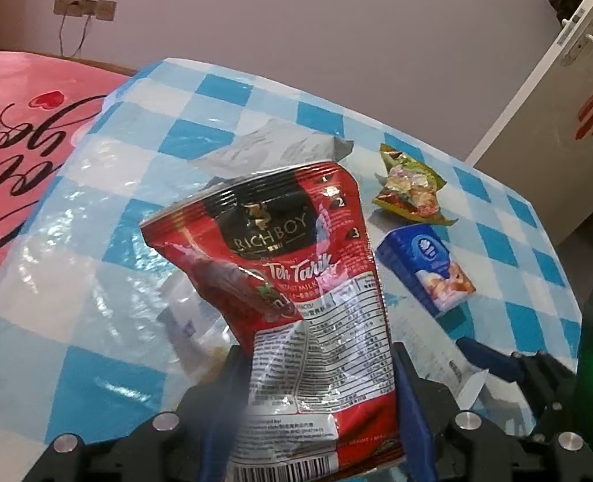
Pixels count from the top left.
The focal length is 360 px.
1. Which object, the point at [73, 67] or the point at [394, 225], has more distance to the camera?
That would be the point at [73, 67].
2. Which object, the point at [502, 195] or the point at [433, 353], has more distance to the camera?
That would be the point at [502, 195].
3. Which object, the point at [210, 19] or the point at [298, 112], has more distance to the camera?
That would be the point at [210, 19].
4. Tell me the distance from the viewpoint to the point at [378, 42].
118.5 centimeters or so.
5. Quick check: how far is the point at [394, 225] from the point at [73, 67]?
Somewhere around 59.5 centimeters.
6. how far is the point at [502, 195] from the point at [433, 353] in real life
Straight line: 36.5 centimeters.
